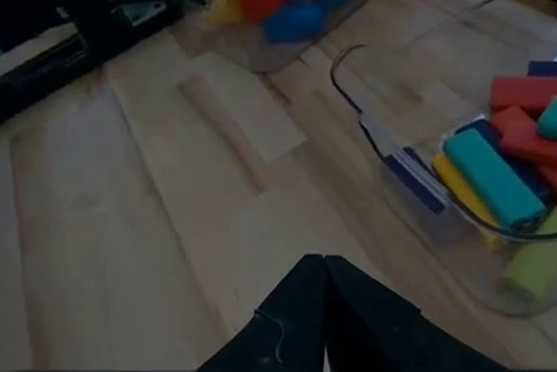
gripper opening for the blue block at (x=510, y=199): 2.6cm.
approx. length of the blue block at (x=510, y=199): 7.6cm.
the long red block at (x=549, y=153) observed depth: 28.5cm.
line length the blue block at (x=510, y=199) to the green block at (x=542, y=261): 3.8cm.
